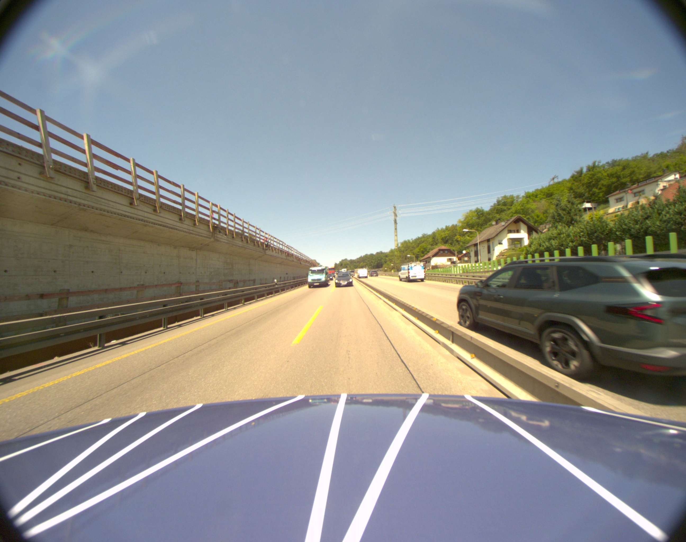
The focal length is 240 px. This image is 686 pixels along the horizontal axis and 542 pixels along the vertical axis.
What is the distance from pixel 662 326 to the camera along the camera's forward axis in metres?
2.27

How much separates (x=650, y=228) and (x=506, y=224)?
4673 centimetres

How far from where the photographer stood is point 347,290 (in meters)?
20.9

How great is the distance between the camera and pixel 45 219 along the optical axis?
702 cm

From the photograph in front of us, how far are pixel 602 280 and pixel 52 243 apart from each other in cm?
1315

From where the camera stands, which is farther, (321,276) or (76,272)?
(321,276)

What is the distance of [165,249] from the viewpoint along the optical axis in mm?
12298

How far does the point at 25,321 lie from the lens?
5.81m

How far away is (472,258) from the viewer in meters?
66.8

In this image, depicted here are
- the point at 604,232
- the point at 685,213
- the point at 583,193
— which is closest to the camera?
the point at 685,213

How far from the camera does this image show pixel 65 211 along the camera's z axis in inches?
281

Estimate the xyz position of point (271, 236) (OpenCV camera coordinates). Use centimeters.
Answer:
(-806, -409, 2678)

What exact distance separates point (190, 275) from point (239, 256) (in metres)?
6.83

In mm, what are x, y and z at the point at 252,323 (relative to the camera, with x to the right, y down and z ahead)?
(-3257, 1745, 8535)

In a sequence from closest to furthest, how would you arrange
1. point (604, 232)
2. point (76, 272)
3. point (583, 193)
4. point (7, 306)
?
1. point (7, 306)
2. point (76, 272)
3. point (604, 232)
4. point (583, 193)

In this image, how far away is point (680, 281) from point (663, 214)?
64.7 ft

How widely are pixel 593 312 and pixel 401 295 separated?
12.6 m

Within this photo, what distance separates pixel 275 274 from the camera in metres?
32.0

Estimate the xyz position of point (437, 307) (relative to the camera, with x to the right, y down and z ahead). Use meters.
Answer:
(4.10, 1.47, 10.62)

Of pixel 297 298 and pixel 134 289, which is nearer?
pixel 134 289

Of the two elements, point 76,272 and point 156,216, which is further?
point 156,216

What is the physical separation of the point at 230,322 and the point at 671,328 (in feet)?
32.7

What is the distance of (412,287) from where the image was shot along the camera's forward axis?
20.7 metres
